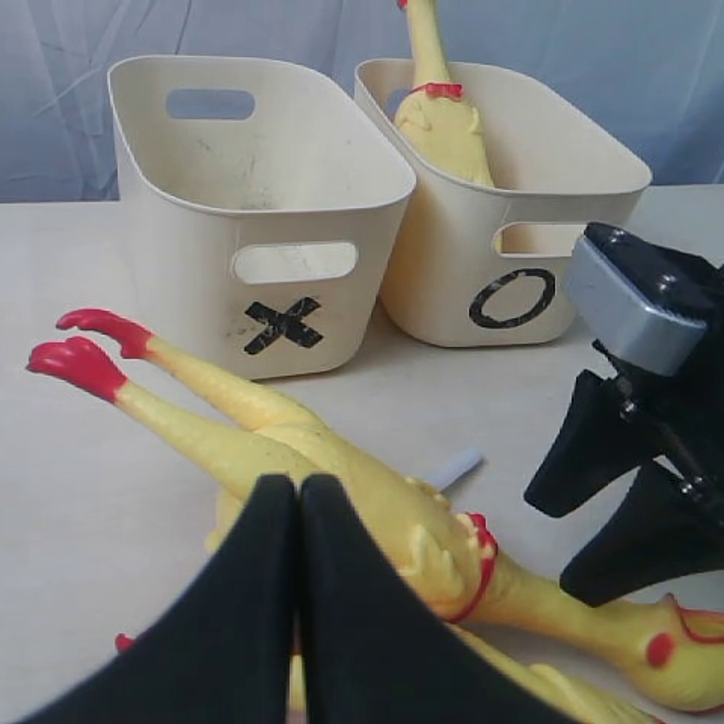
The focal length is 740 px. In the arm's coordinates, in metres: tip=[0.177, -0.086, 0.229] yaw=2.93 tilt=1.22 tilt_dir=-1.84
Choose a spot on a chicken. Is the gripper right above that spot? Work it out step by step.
Chicken: at (681, 656)
Spot straight below the gripper: below the picture
Offset right in the picture: about 0.212 m
Offset up in the picture: about 0.092 m
Picture right, in the arm's axes = (cos(yaw), sin(yaw)) = (cos(2.93), sin(2.93)) = (-0.978, 0.210)
Picture up, in the arm's axes = (-sin(yaw), cos(yaw)) = (-0.210, -0.978)
Move = offset right * picture right + offset up * picture up = 0.212 * (-0.978, 0.210) + 0.092 * (-0.210, -0.978) = (-0.227, -0.045) m
New position = tip + move = (0.177, -0.086) + (-0.227, -0.045) = (-0.050, -0.131) m
Length of the move = sqrt((-0.227)^2 + (-0.045)^2) = 0.231 m
Lined up (within 0.02 m)? 0.231 >= 0.02, so no
